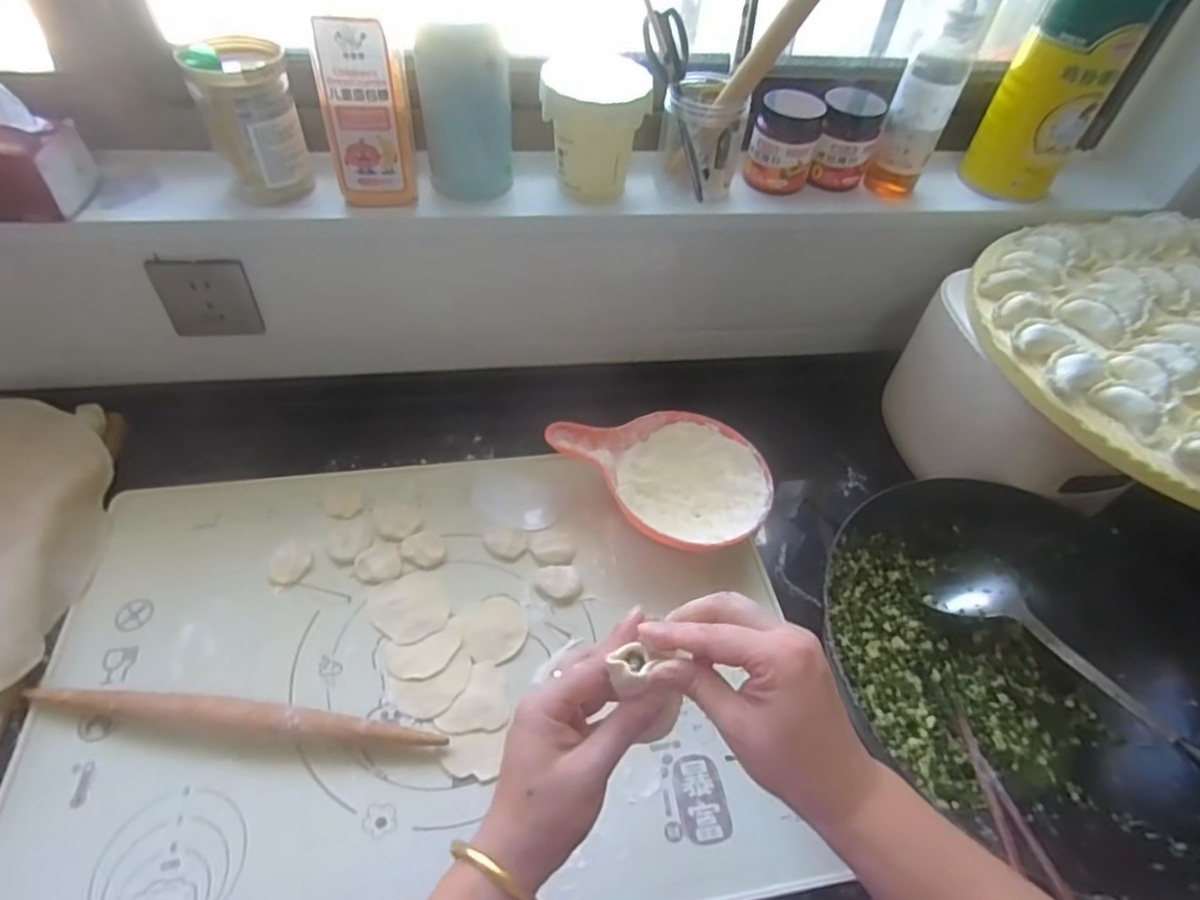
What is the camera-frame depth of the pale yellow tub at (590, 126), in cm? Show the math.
Opposite edges: (596, 51), (597, 203)
True size parallel to the image plane ≈ 15.4 cm
Size in the image = √((597 − 596)² + (203 − 51)²) = 152 px
Focal length ≈ 640 px
Distance from the camera = focal length × true size ÷ size in the image = 640 × 15.4 ÷ 152 = 64.8 cm
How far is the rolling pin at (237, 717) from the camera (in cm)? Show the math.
Opposite edges: (23, 693), (450, 741)
True size parallel to the image plane ≈ 34.9 cm
Size in the image = √((450 − 23)² + (741 − 693)²) = 430 px
Distance from the camera = focal length × true size ÷ size in the image = 640 × 34.9 ÷ 430 = 51.9 cm
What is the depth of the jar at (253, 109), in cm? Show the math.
Opposite edges: (223, 35), (267, 204)
True size parallel to the image plane ≈ 16.1 cm
Size in the image = √((267 − 223)² + (204 − 35)²) = 175 px
Distance from the camera = focal length × true size ÷ size in the image = 640 × 16.1 ÷ 175 = 58.9 cm
